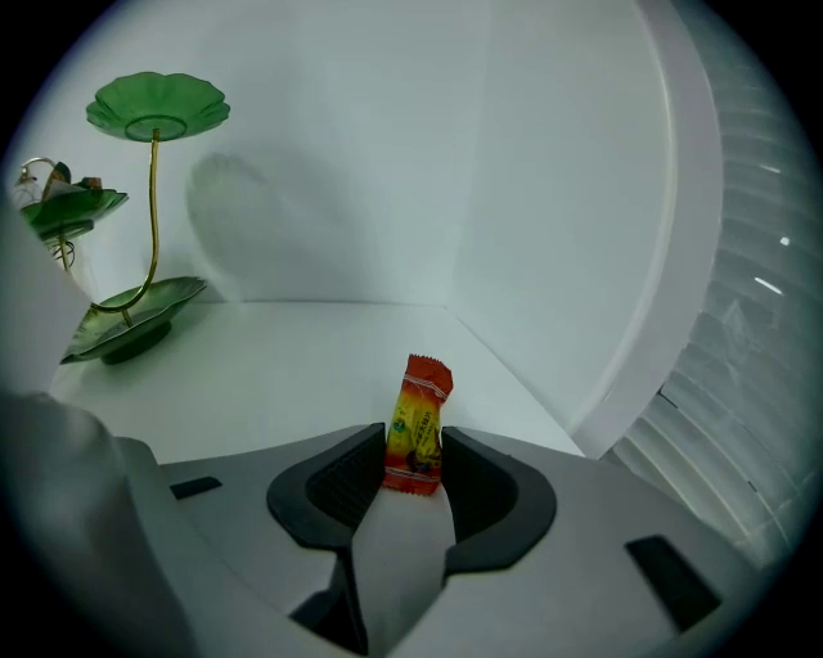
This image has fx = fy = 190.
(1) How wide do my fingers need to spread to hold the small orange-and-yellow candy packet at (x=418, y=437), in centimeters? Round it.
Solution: around 3 centimeters
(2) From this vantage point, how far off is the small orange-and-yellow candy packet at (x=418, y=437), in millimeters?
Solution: around 103 millimeters
